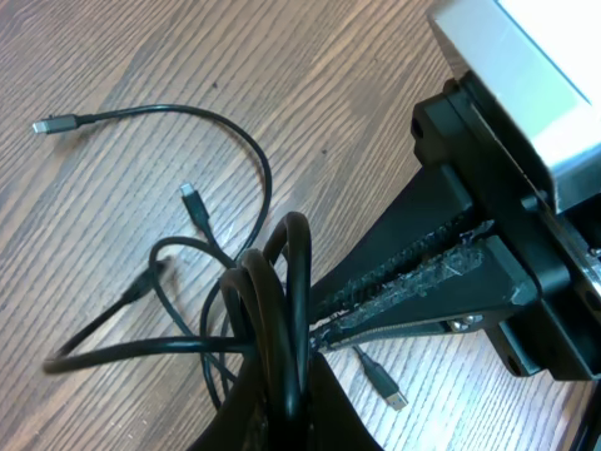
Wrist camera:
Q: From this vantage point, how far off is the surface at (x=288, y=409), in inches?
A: 2.7
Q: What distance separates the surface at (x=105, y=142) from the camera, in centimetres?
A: 31.6
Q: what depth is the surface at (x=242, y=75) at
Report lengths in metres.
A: 0.346
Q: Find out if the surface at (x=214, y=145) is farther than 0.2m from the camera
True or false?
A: true
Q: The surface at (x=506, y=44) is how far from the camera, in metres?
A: 0.067
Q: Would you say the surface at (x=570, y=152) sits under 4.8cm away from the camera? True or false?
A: false
